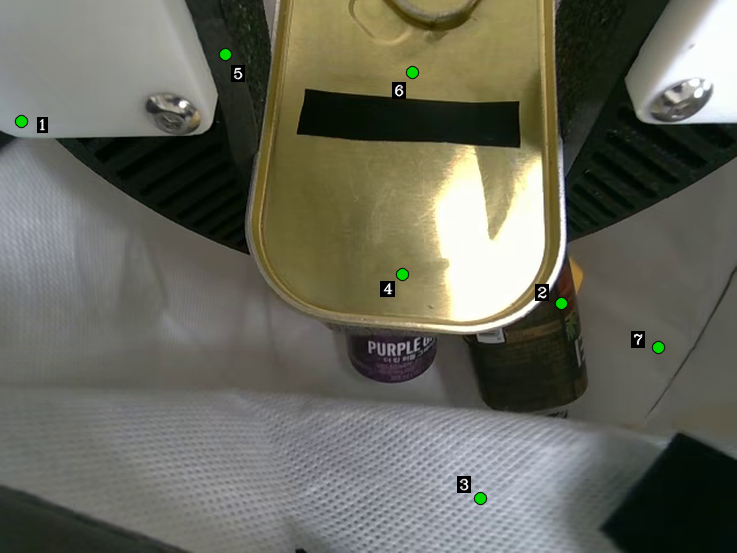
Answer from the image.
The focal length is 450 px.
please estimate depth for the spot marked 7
Around 11.0 in

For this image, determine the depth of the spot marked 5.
Around 2.4 in

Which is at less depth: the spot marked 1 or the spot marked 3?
The spot marked 1

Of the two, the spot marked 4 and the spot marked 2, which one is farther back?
The spot marked 2

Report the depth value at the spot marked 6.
Around 3.4 in

